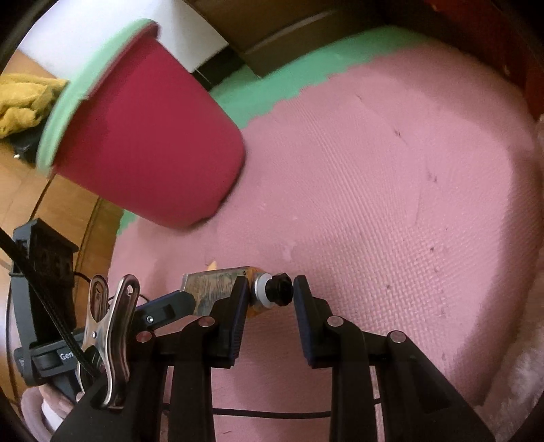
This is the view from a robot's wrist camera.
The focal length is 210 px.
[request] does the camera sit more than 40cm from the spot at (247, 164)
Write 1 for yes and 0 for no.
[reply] 0
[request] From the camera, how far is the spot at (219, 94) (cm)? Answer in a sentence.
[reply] The distance from the camera to the spot at (219, 94) is 60.5cm.
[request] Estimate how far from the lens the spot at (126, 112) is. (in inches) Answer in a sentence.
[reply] Seen from the camera, the spot at (126, 112) lies at a depth of 5.5in.
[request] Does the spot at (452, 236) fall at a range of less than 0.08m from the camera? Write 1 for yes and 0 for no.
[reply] 0
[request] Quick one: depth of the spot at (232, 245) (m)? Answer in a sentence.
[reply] The spot at (232, 245) lies at roughly 0.251m from the camera.
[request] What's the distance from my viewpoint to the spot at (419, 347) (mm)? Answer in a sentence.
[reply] The spot at (419, 347) lies at roughly 106mm from the camera.
